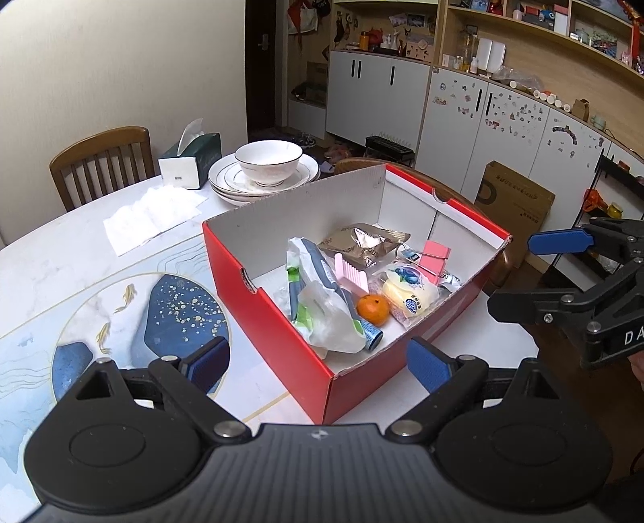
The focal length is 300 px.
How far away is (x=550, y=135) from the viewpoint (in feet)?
3.815

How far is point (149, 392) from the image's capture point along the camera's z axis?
8.0 centimetres

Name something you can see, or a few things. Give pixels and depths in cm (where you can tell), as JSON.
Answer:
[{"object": "blue fish-pattern mat", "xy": [120, 322], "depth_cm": 31.2}, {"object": "tissue box", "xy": [193, 160], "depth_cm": 50.8}, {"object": "bowl", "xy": [268, 162]}, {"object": "red box", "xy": [278, 322], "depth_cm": 21.0}, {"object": "counter", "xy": [60, 241], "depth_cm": 42.0}]

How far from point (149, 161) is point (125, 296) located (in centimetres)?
89.9

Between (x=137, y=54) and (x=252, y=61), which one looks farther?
(x=252, y=61)

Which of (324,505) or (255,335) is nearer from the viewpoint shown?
(324,505)

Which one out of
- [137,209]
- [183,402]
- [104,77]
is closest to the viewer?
[183,402]

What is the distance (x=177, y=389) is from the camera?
73 mm

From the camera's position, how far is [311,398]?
220 millimetres

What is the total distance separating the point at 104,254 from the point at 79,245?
0.083 m

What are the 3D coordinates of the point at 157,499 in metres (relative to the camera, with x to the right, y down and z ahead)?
(-0.028, 0.040, 0.035)

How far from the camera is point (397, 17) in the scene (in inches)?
69.07

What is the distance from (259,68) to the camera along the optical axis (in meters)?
2.528

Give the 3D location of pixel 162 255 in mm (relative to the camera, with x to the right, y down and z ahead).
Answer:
(-232, -20, 406)

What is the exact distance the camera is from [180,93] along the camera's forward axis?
1.016 meters

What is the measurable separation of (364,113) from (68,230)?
88.18 inches

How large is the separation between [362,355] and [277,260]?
164 millimetres

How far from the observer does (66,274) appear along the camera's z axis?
1.183ft
